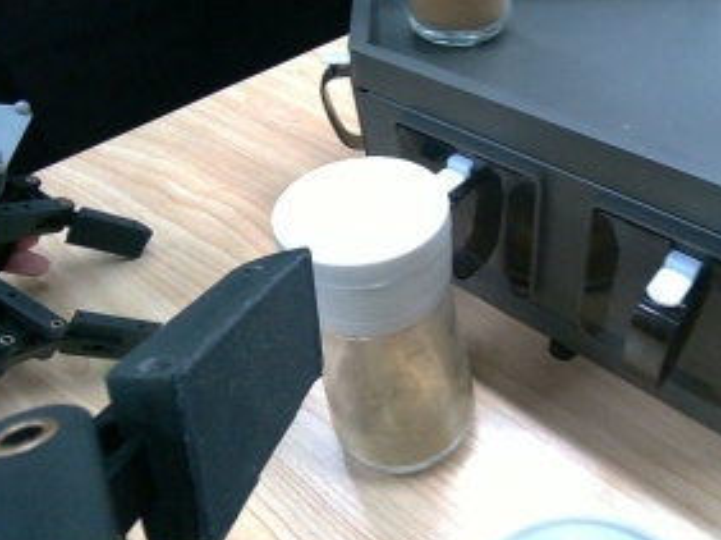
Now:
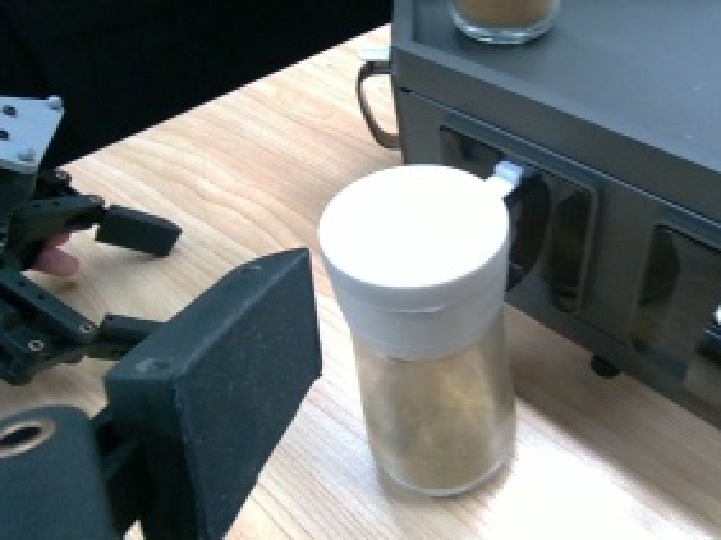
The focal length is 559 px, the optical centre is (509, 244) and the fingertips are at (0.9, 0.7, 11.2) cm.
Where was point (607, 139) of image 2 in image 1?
[548, 131]
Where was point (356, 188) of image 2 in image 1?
[307, 179]
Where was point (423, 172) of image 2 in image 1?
[372, 164]
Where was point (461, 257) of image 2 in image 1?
[407, 237]
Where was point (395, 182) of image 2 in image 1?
[345, 173]
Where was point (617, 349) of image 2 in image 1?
[569, 331]
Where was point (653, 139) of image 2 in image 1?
[590, 130]
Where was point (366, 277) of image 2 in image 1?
[319, 257]
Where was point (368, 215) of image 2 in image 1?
[320, 202]
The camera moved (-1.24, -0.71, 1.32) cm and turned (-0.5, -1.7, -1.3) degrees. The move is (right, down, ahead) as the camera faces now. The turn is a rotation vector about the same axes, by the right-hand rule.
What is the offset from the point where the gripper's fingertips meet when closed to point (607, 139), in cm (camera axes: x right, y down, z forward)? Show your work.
Same point in image 1: (548, 131)
Lens distortion: small
Without the rotation = (548, 131) rotated by (0.5, 1.7, 1.3) degrees = (567, 127)
Parallax in x = 567 - 607 = -40 px
Pixels from centre = 567 - 509 = 58 px
Depth = (focal length × move right - pixels from centre × move ahead) / parallax = (559 × (-1.24) - 58 × 1.32) / (-40) = (-693.16 - 76.56) / (-40) = -769.72 / (-40) = 19.2 cm
Right of the camera = (x - centre x) × depth / focal length = (607 - 509) × 19.2 / 559 = 3.4 cm
Down from the camera = (y - centre y) × depth / focal length = (139 - 244) × 19.2 / 559 = -3.6 cm
From the fingertips = (right, down, depth) - fingertips = (3.4, -3.6, 19.2) - (0.9, 0.7, 11.2) = (2.5, -4.3, 8.0) cm
Is that point where the fingertips would close? no
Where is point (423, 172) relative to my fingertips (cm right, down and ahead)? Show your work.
Same point in image 1: (372, 164)
Lens distortion: small
Without the rotation = (372, 164) rotated by (0.5, 1.7, 1.3) degrees = (391, 157)
Parallax in x = 391 - 423 = -32 px
Pixels from centre = 391 - 509 = -118 px
Depth = (focal length × move right - pixels from centre × move ahead) / parallax = (559 × (-1.24) - (-118) × 1.32) / (-32) = (-693.16 - (-155.76)) / (-32) = -537.4 / (-32) = 16.8 cm
Right of the camera = (x - centre x) × depth / focal length = (423 - 509) × 16.8 / 559 = -2.6 cm
Down from the camera = (y - centre y) × depth / focal length = (172 - 244) × 16.8 / 559 = -2.2 cm
From the fingertips = (right, down, depth) - fingertips = (-2.6, -2.2, 16.8) - (0.9, 0.7, 11.2) = (-3.5, -2.9, 5.6) cm
Is that point where the fingertips would close? no
